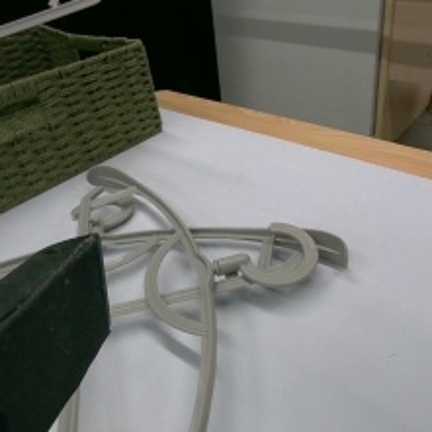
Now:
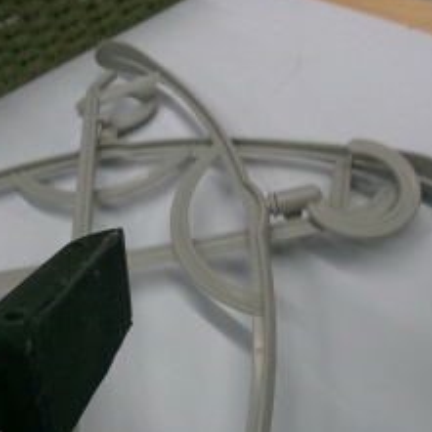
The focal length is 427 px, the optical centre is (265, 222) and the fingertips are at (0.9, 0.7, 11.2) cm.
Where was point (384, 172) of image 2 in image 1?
[295, 246]
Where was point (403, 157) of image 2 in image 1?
[306, 232]
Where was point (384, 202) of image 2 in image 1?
[294, 262]
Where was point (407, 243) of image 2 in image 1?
[314, 291]
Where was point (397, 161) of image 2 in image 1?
[302, 235]
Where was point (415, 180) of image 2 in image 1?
[313, 246]
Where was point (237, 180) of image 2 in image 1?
[191, 254]
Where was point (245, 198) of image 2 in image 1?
[197, 265]
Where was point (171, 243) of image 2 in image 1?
[144, 298]
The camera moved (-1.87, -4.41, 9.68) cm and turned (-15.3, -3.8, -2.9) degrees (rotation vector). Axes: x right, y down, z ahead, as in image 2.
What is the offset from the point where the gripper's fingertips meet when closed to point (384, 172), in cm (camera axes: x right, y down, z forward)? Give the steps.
In image 1: (295, 246)
Lens distortion: small
Corrected for the turn = (295, 246) rotated by (15.3, 3.8, 2.9) degrees = (326, 133)
Disparity in x = 326 - 384 = -58 px
Pixels from centre = 326 - 265 = 61 px
Depth = (focal length × move right - pixels from centre × move ahead) / disparity = (427 × (-1.87) - 61 × 9.68) / (-58) = (-798.49 - 590.48) / (-58) = -1388.97 / (-58) = 23.9 cm
Right of the camera = (x - centre x) × depth / focal length = (384 - 265) × 23.9 / 427 = 6.7 cm
Down from the camera = (y - centre y) × depth / focal length = (172 - 222) × 23.9 / 427 = -2.8 cm
Offset = (right, down, depth) - fingertips = (6.7, -2.8, 23.9) - (0.9, 0.7, 11.2) = (5.8, -3.5, 12.7) cm
Between the fingers? no
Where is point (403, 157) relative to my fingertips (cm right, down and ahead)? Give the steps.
In image 1: (306, 232)
Lens distortion: small
Corrected for the turn = (306, 232) rotated by (15.3, 3.8, 2.9) degrees = (339, 118)
Disparity in x = 339 - 403 = -64 px
Pixels from centre = 339 - 265 = 74 px
Depth = (focal length × move right - pixels from centre × move ahead) / disparity = (427 × (-1.87) - 74 × 9.68) / (-64) = (-798.49 - 716.32) / (-64) = -1514.81 / (-64) = 23.7 cm
Right of the camera = (x - centre x) × depth / focal length = (403 - 265) × 23.7 / 427 = 7.7 cm
Down from the camera = (y - centre y) × depth / focal length = (157 - 222) × 23.7 / 427 = -3.6 cm
Offset = (right, down, depth) - fingertips = (7.7, -3.6, 23.7) - (0.9, 0.7, 11.2) = (6.8, -4.3, 12.5) cm
Between the fingers? no
